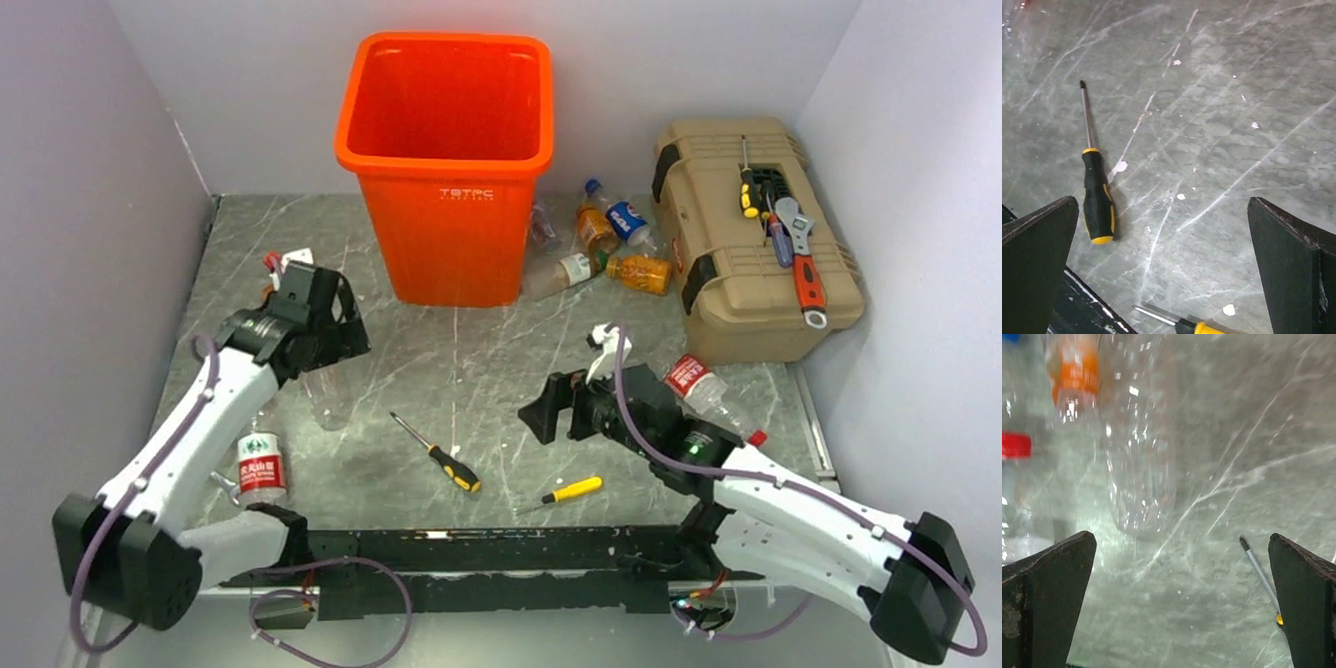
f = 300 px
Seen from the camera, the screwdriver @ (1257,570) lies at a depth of 318 millimeters.
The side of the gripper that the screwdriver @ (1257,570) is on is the right.
